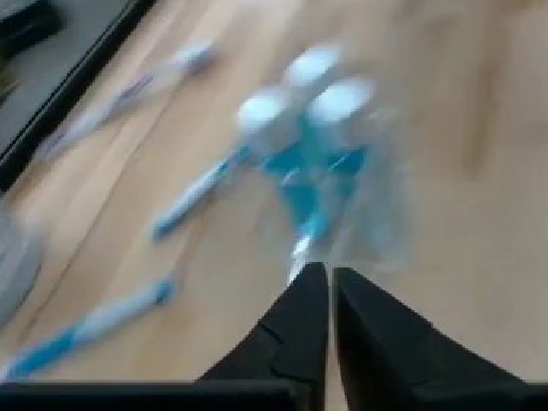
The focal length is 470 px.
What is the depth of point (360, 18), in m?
0.399
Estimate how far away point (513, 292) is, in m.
0.220
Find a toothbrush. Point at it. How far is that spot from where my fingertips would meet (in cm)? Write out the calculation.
Where the fingertips would meet: at (329, 285), depth ≈ 11.0 cm
Toothbrush: at (196, 59), depth ≈ 43.5 cm
Ahead = object depth − fingertip depth = 43.5 − 11.0 = 32.5 cm
Right of the fingertips ≈ -9.3 cm
Down from the fingertips ≈ -15.2 cm
Total distance = √(ahead² + right² + down²) = √(32.5² + (-9.3)² + (-15.2)²) = 37.1 cm
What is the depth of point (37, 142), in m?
0.457
